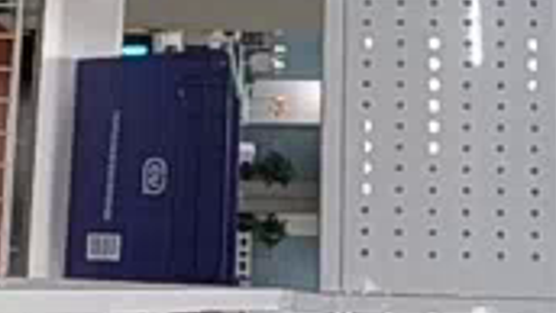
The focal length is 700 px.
viewer distance to pixel [311, 50] (meters): 8.369
pixel [143, 217] camera depth (meters): 1.369
camera range to pixel [101, 162] (meters): 1.399
pixel [470, 50] distance from viewpoint (meters): 0.554
